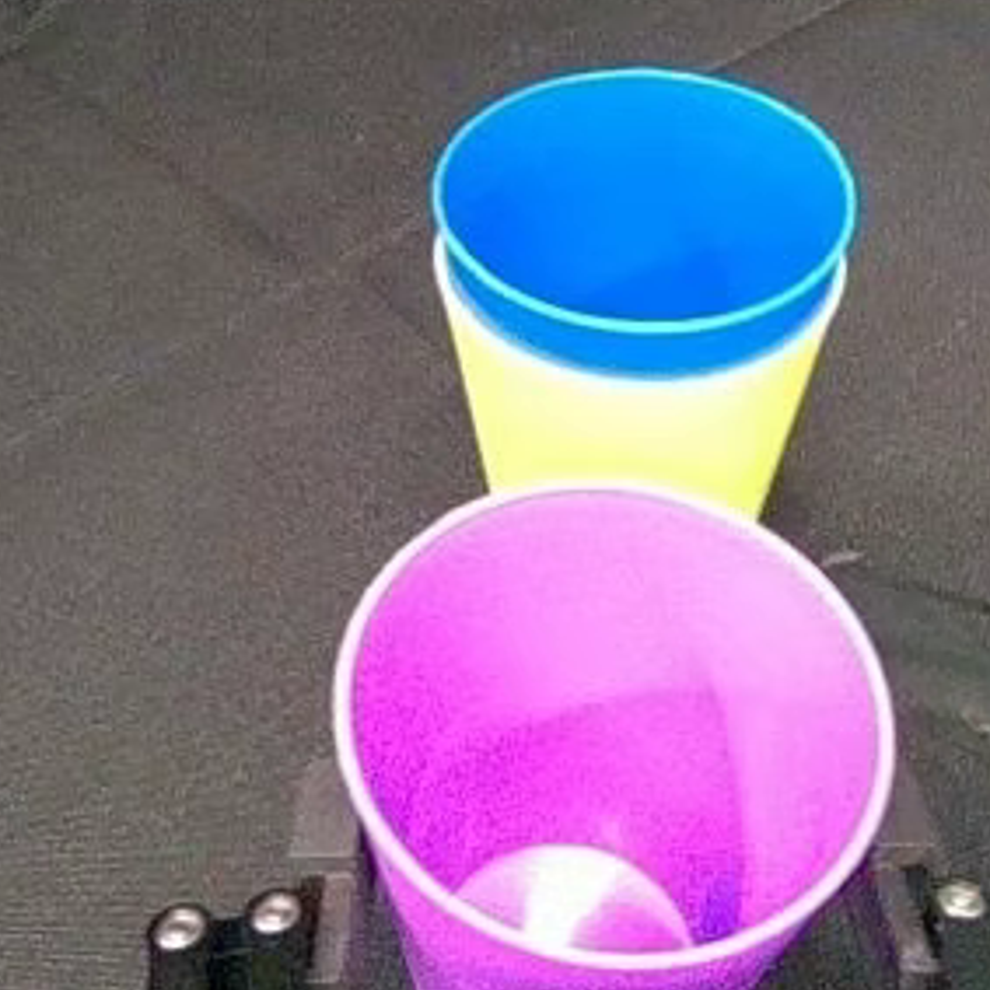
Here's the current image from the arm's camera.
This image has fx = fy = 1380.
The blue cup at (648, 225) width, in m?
~0.064m

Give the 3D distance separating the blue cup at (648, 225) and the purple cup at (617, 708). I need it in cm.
~9.1cm

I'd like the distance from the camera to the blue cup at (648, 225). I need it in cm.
~24.4cm

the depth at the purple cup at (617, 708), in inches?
~7.4in

